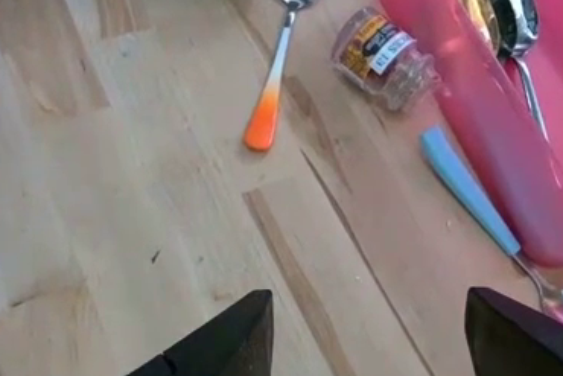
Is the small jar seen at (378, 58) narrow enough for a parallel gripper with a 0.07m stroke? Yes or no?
Yes
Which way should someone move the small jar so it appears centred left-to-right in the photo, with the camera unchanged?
Left
